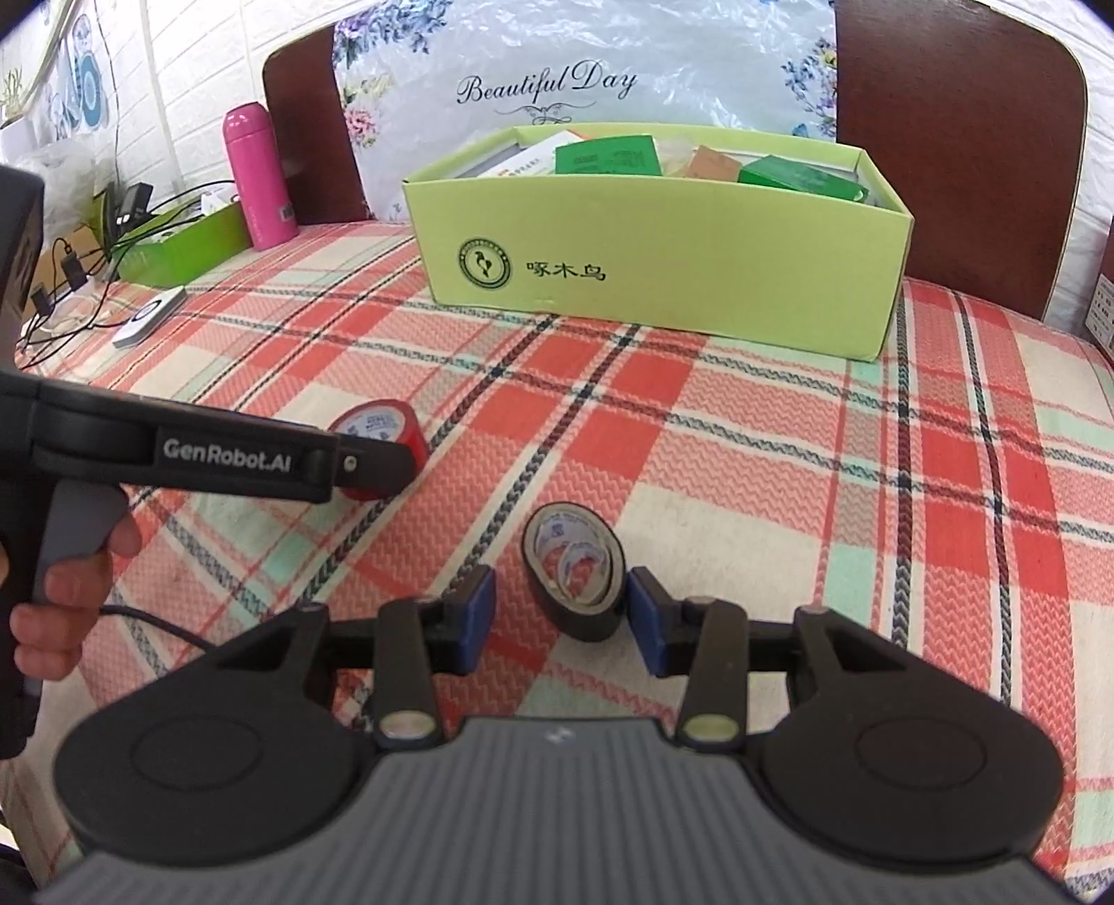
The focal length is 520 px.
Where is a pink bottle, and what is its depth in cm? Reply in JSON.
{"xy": [258, 182], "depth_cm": 49.4}
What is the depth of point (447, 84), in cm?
38.8
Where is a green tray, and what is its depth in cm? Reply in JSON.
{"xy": [189, 244], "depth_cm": 48.4}
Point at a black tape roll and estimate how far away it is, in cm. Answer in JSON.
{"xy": [575, 571], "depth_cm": 13.4}
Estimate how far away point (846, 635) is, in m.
0.076
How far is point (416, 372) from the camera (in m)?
0.275
